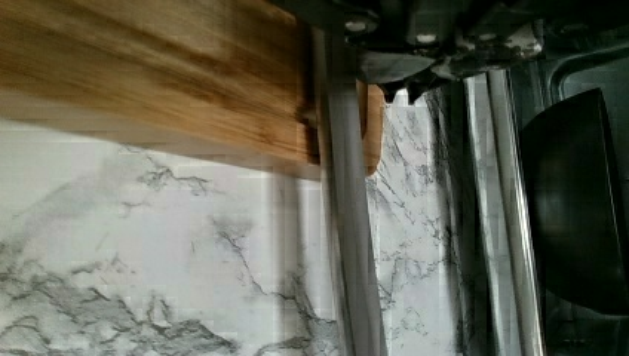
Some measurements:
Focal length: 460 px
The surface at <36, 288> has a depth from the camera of 10.6 cm.
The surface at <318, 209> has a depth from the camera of 20.2 cm.
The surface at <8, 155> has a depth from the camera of 10.5 cm.
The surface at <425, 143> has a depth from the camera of 31.7 cm.
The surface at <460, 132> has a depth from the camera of 38.6 cm.
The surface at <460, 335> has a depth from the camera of 32.3 cm.
